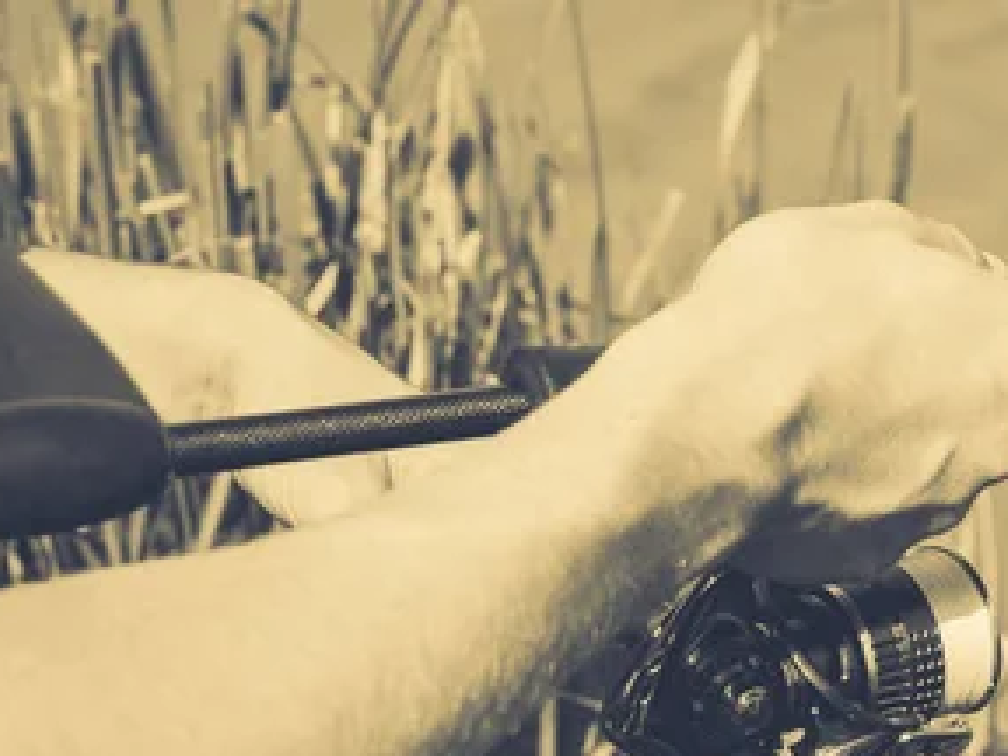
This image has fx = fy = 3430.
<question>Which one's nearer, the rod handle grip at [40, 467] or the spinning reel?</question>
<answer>The rod handle grip.</answer>
